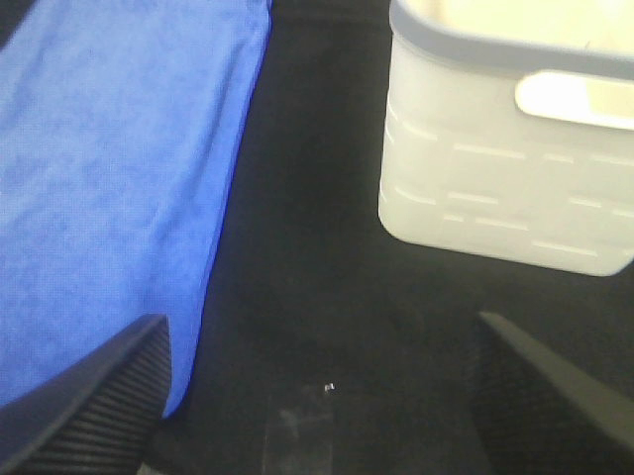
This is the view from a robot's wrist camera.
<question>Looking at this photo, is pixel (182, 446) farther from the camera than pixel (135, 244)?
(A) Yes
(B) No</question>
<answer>B</answer>
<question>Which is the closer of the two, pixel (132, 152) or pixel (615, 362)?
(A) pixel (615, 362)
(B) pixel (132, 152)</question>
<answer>A</answer>
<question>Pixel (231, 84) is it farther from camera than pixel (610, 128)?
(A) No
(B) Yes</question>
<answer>B</answer>
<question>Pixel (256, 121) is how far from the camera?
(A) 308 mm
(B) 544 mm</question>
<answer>B</answer>
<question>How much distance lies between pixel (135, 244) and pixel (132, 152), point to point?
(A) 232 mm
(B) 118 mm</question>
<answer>B</answer>
